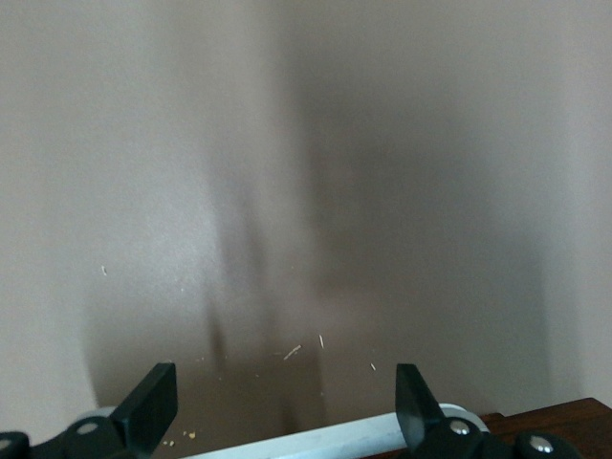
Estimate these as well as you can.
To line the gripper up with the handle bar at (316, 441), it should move 1 centimeter to the right and 3 centimeters down.
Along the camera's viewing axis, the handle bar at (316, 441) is 16 centimeters out.
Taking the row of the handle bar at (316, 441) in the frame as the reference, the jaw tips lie above it.
